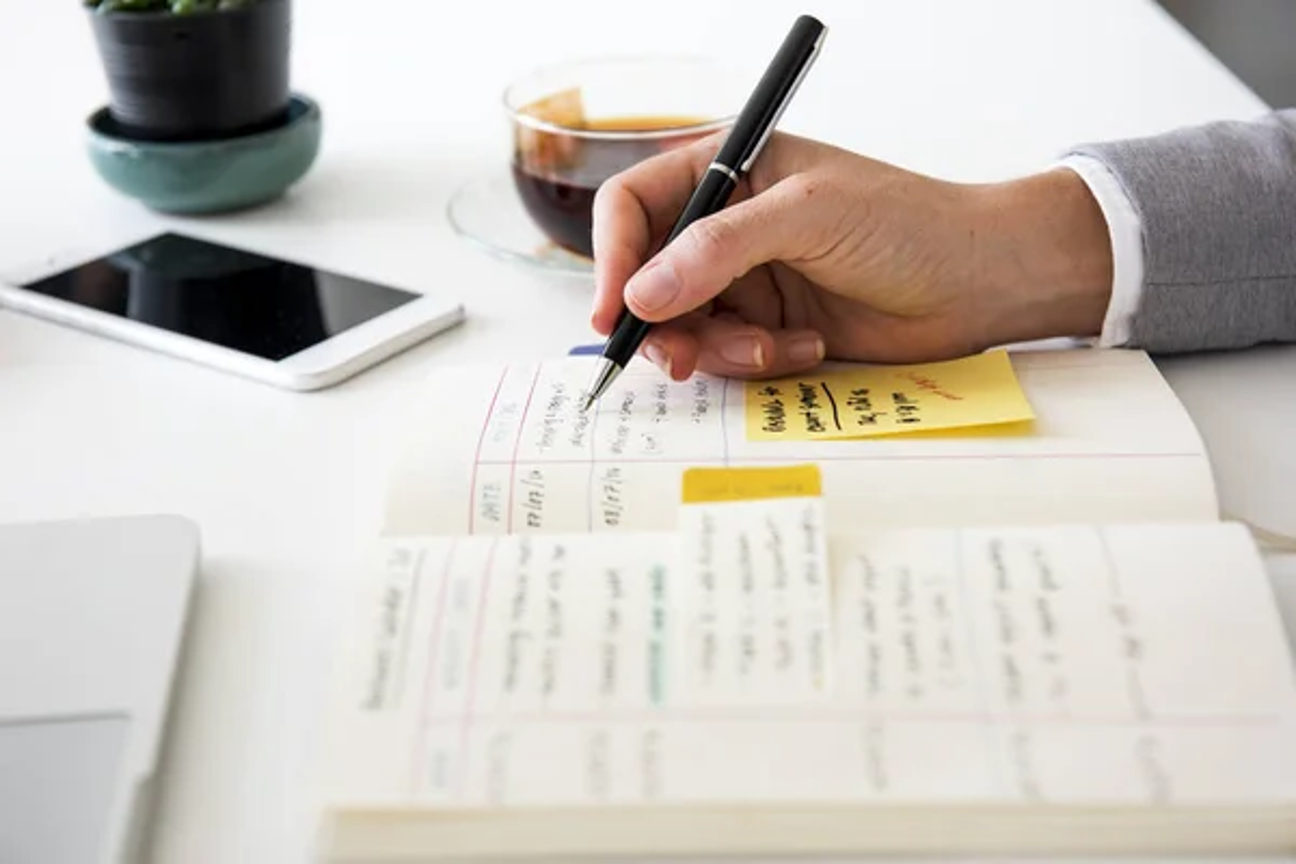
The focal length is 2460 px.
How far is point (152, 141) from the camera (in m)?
0.892
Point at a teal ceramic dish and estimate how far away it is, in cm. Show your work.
Location: (208, 163)
Edge pixels: (98, 171), (318, 152)
Size in the image = √((318 − 98)² + (171 − 152)²) = 221 px
Physical size ≈ 7.9 cm
Depth = focal length × physical size ÷ size in the image = 2460 × 7.9 ÷ 221 = 87.9 cm
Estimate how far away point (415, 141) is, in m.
0.990
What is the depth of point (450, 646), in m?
0.576
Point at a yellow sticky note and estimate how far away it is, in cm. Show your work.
Location: (888, 400)
Edge pixels: (748, 411), (1020, 389)
Size in the image = √((1020 − 748)² + (411 − 389)²) = 273 px
Physical size ≈ 7.6 cm
Depth = focal length × physical size ÷ size in the image = 2460 × 7.6 ÷ 273 = 68.5 cm
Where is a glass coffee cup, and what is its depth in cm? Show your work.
Location: (605, 130)
Edge pixels: (515, 182), (722, 65)
Size in the image = √((722 − 515)² + (182 − 65)²) = 238 px
Physical size ≈ 8.4 cm
Depth = focal length × physical size ÷ size in the image = 2460 × 8.4 ÷ 238 = 86.8 cm
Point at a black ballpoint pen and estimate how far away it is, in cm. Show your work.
Location: (720, 176)
Edge pixels: (582, 409), (815, 20)
Size in the image = √((815 − 582)² + (409 − 20)²) = 453 px
Physical size ≈ 13.6 cm
Depth = focal length × physical size ÷ size in the image = 2460 × 13.6 ÷ 453 = 73.9 cm
